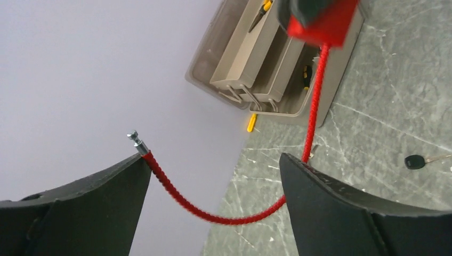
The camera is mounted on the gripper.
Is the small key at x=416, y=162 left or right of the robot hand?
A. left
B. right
B

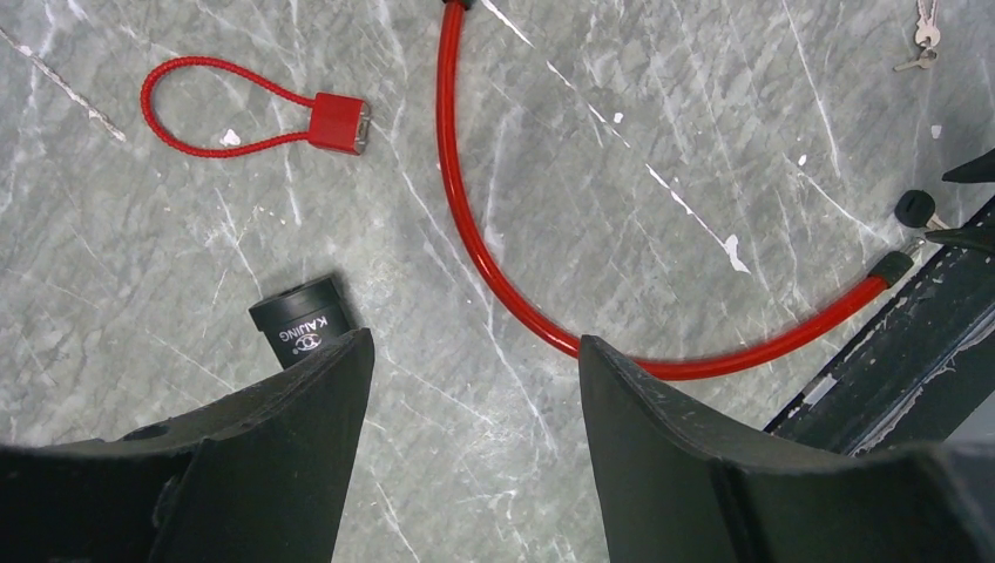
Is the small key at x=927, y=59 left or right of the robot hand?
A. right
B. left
A

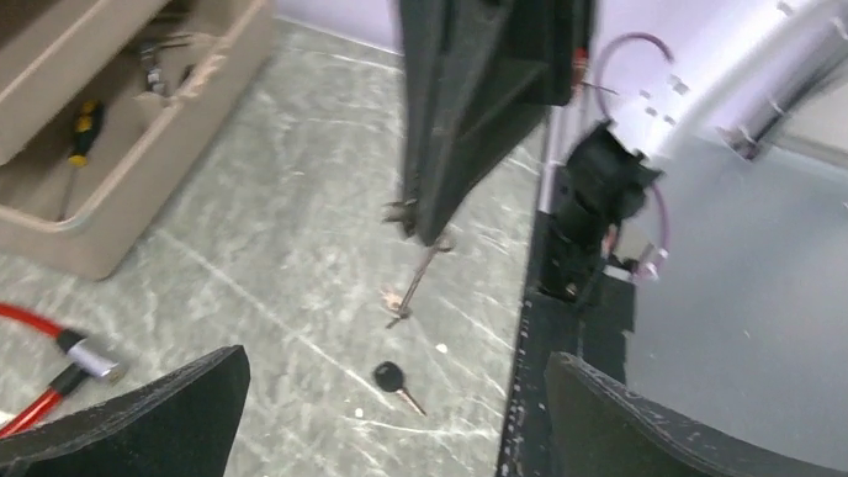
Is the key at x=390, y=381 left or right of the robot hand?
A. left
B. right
A

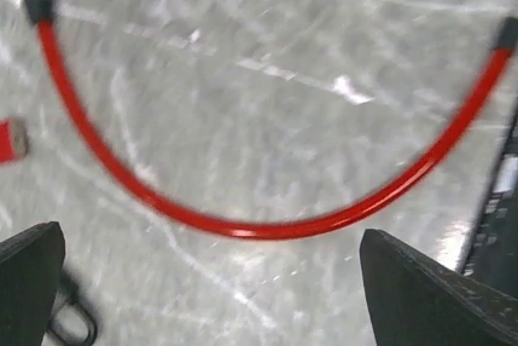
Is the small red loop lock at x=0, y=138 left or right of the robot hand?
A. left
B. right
A

